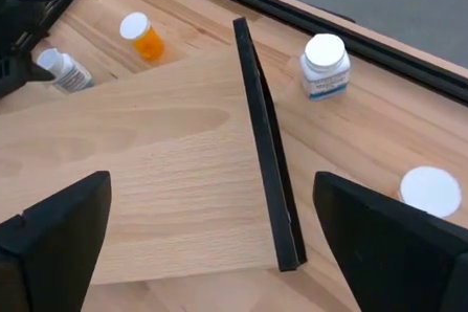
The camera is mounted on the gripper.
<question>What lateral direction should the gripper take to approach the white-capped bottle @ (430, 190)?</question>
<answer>right</answer>
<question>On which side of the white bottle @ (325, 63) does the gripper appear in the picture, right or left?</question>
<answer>left</answer>
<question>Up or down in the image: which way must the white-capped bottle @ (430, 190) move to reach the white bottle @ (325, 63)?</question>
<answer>up</answer>
